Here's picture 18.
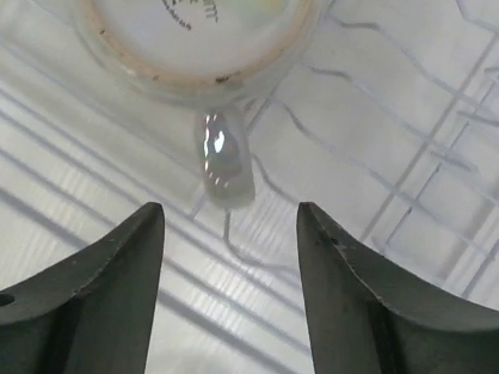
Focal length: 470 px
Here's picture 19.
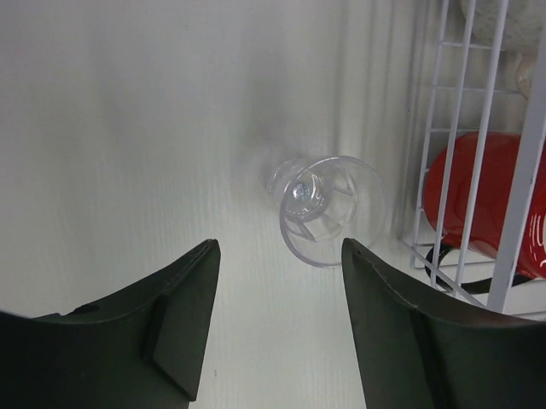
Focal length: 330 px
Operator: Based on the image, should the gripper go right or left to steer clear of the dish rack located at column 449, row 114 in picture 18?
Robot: left
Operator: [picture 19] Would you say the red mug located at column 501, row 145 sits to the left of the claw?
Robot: nope
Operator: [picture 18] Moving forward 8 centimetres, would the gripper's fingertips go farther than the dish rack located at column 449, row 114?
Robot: nope
